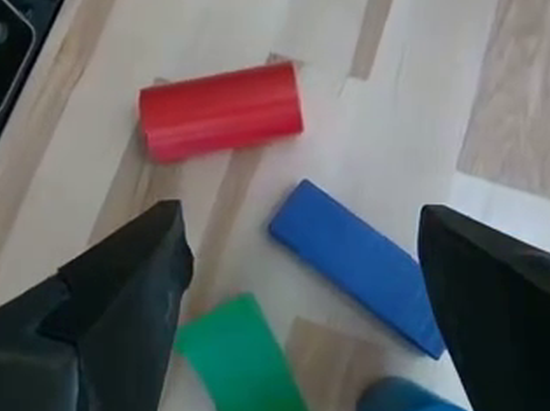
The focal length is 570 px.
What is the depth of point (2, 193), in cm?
23.5
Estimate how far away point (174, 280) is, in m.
0.098
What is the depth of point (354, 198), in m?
0.227
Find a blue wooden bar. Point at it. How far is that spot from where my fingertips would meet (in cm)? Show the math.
Where the fingertips would meet: at (309, 226), depth ~ 10.9 cm
Blue wooden bar: at (358, 264), depth ~ 20.5 cm
Ahead = object depth - fingertip depth = 20.5 - 10.9 = 9.6 cm
Right of the fingertips ~ 2.7 cm
Down from the fingertips ~ 3.0 cm
Distance = sqrt(ahead**2 + right**2 + down**2) = sqrt(9.6**2 + 2.7**2 + 3.0**2) = 10.4 cm
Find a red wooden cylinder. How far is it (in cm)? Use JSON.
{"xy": [221, 111], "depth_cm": 21.2}
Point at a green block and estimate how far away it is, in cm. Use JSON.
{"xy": [247, 361], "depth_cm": 20.1}
